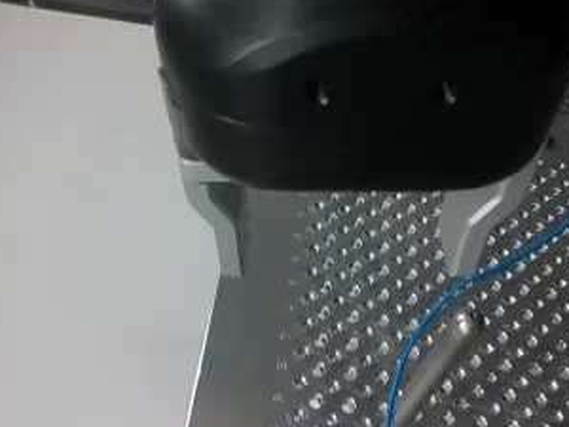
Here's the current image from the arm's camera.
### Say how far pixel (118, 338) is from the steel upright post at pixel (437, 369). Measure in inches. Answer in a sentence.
Pixel (118, 338) and the steel upright post at pixel (437, 369) sit about 8.3 inches from each other.

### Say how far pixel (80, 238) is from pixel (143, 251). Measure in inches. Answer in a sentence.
Pixel (80, 238) and pixel (143, 251) sit about 1.9 inches from each other.

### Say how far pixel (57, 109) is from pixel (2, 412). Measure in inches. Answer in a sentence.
Pixel (57, 109) and pixel (2, 412) sit about 10.7 inches from each other.

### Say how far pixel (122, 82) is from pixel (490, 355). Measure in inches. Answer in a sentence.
Pixel (122, 82) and pixel (490, 355) sit about 15.4 inches from each other.

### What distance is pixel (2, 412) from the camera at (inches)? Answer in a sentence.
Pixel (2, 412) is at a depth of 13.1 inches.

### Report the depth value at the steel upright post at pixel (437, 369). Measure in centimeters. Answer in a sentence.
Measured from the camera, the steel upright post at pixel (437, 369) is 23.4 centimeters away.

